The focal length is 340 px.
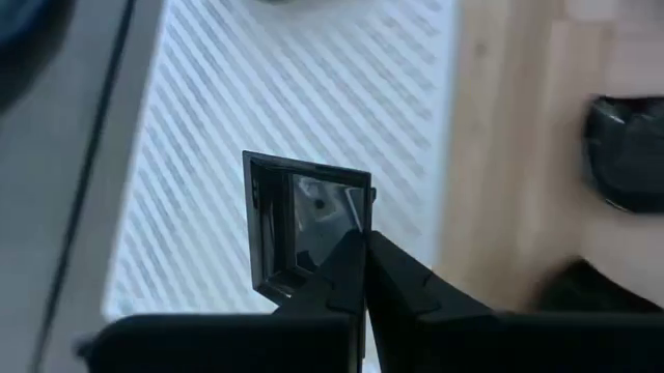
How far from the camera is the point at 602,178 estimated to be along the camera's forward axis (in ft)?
0.828

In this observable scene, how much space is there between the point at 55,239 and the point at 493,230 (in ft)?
6.675

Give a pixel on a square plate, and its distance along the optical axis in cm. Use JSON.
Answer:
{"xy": [301, 223], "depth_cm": 12.6}

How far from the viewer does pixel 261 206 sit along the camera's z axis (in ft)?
0.425

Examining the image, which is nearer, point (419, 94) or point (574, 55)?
point (419, 94)

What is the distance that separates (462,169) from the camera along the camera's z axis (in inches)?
11.87

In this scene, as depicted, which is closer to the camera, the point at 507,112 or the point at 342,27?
the point at 342,27

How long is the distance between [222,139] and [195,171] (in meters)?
0.029

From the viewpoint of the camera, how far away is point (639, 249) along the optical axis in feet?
0.828

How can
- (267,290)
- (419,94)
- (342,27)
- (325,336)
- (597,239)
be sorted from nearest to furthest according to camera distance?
(325,336) → (267,290) → (419,94) → (342,27) → (597,239)

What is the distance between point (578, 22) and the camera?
28.8 centimetres

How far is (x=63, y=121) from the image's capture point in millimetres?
1739

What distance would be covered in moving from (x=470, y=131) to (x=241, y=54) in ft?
0.675

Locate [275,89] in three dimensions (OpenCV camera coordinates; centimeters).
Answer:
(-3.7, -6.4, 21.4)

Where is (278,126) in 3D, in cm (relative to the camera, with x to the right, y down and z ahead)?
(-3.5, -3.9, 21.0)

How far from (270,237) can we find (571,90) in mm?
291

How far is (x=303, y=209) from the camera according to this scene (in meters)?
0.124

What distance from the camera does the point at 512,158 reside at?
0.951 feet
